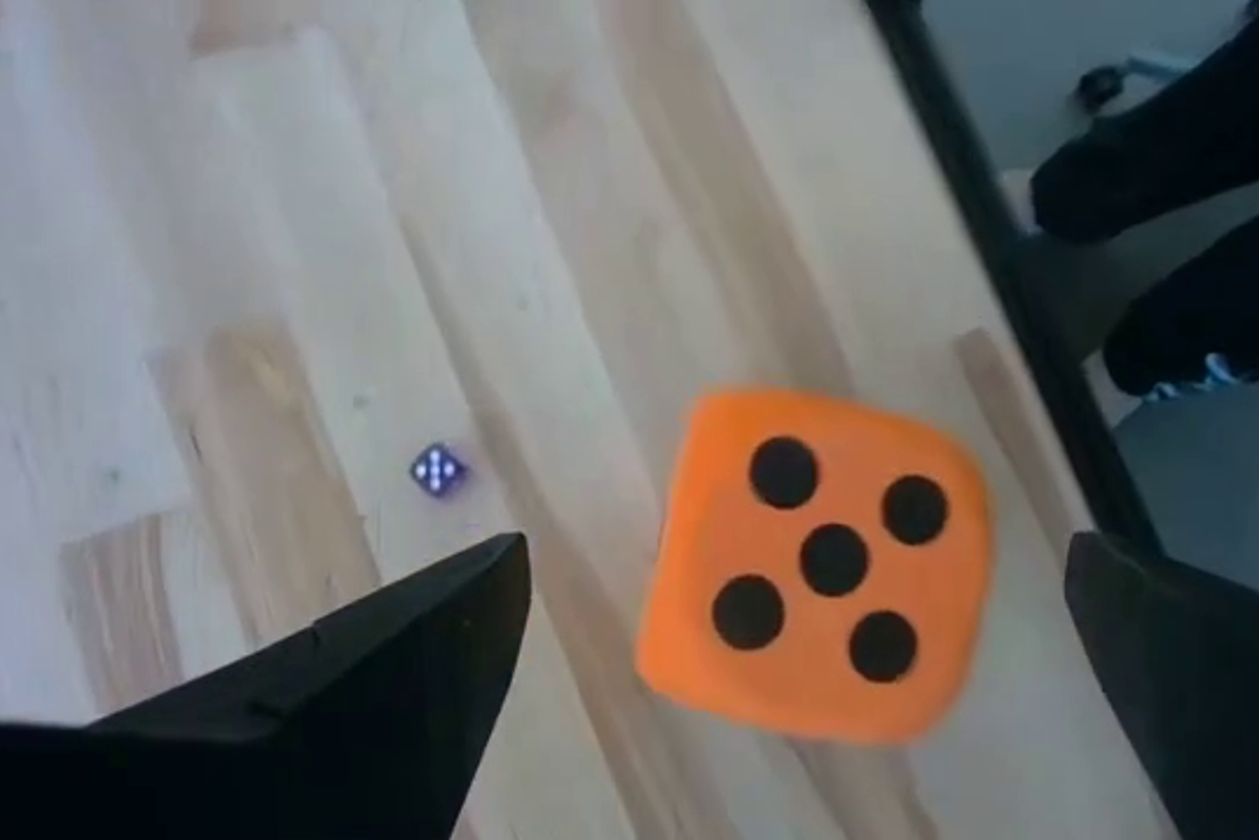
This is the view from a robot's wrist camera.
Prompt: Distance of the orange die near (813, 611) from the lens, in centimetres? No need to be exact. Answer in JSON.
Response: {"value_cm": 17}

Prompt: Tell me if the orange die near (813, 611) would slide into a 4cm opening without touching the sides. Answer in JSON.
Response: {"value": false}

